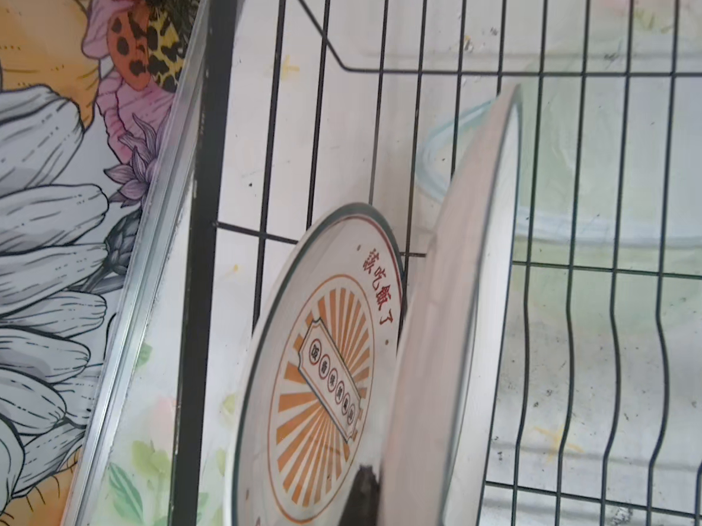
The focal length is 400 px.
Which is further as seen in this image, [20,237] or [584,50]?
[20,237]

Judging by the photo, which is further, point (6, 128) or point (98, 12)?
point (98, 12)

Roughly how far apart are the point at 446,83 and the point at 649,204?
0.157 meters

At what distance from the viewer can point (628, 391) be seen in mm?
245

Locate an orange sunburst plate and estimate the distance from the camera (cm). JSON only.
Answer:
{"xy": [316, 390], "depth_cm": 16.9}

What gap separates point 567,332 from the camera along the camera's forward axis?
0.835ft

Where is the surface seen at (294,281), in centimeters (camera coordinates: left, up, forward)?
(1.8, -0.6, 13.8)

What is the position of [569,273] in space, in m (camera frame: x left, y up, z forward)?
(-0.148, -0.006, 0.255)

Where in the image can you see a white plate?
[458,316]

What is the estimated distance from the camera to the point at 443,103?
10.99 inches

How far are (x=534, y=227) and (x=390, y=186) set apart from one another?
10.4cm

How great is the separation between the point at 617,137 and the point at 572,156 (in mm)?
31

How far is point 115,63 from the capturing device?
32.5 cm

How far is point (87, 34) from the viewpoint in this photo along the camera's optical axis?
29.9cm

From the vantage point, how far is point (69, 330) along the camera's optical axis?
13.89 inches

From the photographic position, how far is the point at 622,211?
0.248 metres

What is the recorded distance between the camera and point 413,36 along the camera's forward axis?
286mm

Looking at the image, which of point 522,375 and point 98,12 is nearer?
point 522,375

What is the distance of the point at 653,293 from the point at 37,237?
1.391 ft
